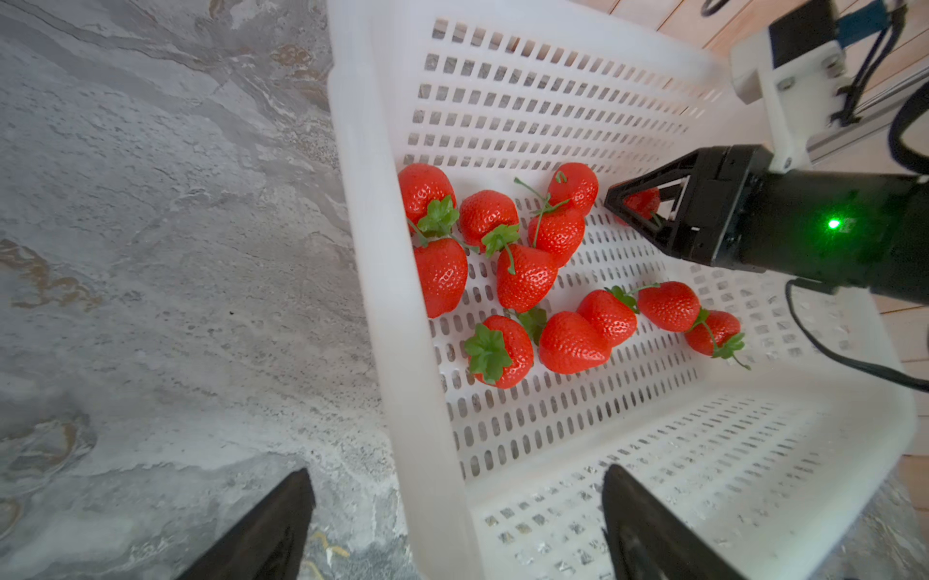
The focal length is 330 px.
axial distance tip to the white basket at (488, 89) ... 0.143 meters
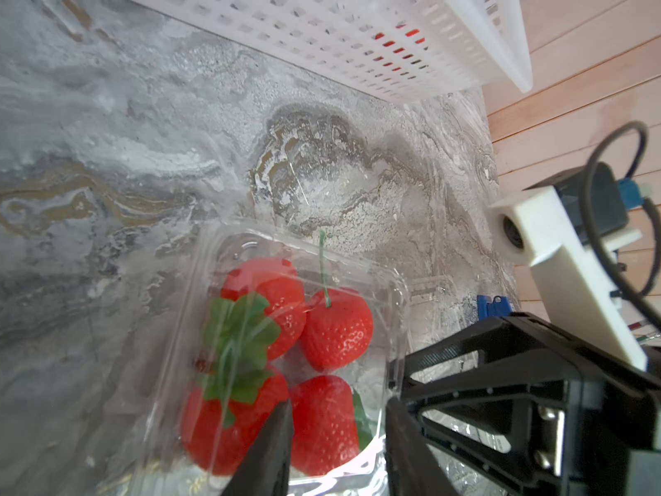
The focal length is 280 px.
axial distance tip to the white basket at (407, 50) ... 0.131 meters
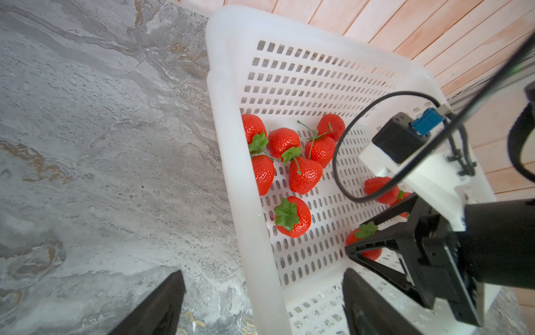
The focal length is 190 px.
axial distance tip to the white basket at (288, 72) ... 0.154 meters
